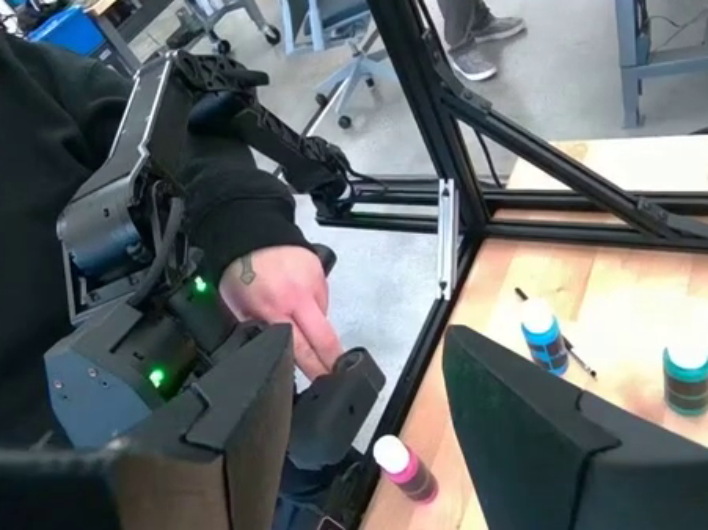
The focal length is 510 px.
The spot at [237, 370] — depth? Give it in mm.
81 mm
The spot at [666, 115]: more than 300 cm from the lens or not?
no
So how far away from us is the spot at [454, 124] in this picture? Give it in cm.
58.2 cm
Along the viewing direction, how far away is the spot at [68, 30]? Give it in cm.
273.0 cm
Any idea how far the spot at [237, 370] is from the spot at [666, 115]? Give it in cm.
210.0 cm
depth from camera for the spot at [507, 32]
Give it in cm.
247.0 cm
